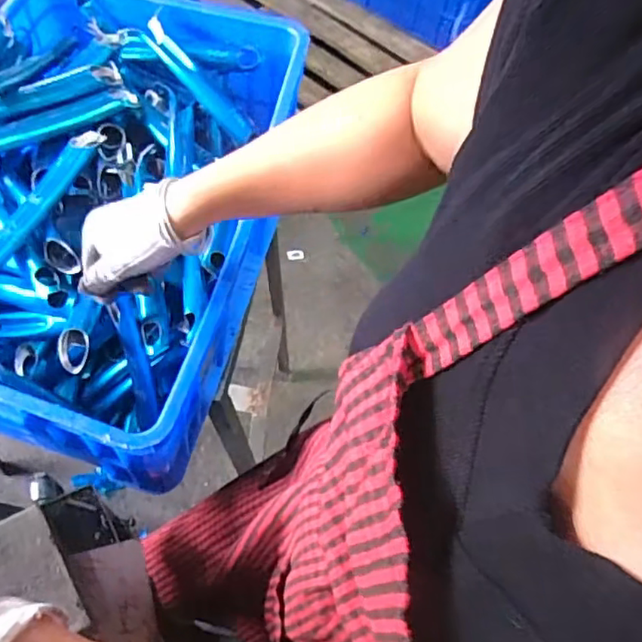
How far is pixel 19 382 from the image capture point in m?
0.562

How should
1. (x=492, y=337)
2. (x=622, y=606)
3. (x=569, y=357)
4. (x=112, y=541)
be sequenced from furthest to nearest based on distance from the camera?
(x=112, y=541)
(x=492, y=337)
(x=569, y=357)
(x=622, y=606)

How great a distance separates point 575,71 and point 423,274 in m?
0.090

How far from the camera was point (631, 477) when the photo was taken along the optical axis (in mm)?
175

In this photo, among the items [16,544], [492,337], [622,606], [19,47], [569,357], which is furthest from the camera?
[19,47]

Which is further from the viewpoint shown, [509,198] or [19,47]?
[19,47]

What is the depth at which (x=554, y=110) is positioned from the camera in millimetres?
206

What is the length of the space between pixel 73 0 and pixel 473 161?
0.677 metres

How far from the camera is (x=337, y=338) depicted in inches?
57.23

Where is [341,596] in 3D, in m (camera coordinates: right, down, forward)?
(0.012, 0.160, 0.334)

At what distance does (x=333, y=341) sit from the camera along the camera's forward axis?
1454 mm

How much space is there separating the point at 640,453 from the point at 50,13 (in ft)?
2.630

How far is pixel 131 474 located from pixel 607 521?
1.700ft

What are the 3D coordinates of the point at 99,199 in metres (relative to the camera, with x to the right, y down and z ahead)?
(-0.235, -0.127, 0.621)

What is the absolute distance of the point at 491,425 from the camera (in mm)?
210

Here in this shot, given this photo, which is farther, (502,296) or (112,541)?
(112,541)

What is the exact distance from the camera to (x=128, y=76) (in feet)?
2.346

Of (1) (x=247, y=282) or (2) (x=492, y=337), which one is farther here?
(1) (x=247, y=282)

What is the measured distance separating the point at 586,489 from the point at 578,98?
117mm

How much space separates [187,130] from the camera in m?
0.704

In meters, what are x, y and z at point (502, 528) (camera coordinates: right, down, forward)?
(0.059, 0.069, 0.199)

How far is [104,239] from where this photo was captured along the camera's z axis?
18.48 inches

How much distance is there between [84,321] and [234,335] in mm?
229
